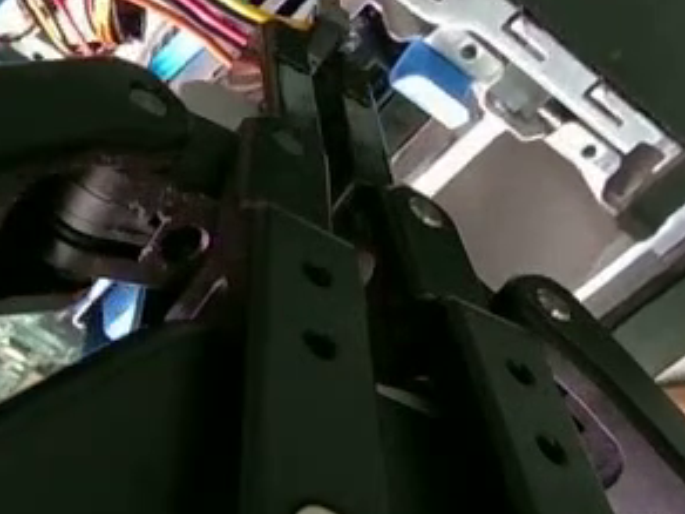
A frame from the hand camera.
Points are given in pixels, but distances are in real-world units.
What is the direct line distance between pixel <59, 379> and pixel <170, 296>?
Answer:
About 3.8 cm.
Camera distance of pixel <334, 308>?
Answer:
About 9.1 cm.
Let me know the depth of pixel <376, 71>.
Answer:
About 18.7 cm.
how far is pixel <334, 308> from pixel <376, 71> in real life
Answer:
About 10.6 cm.
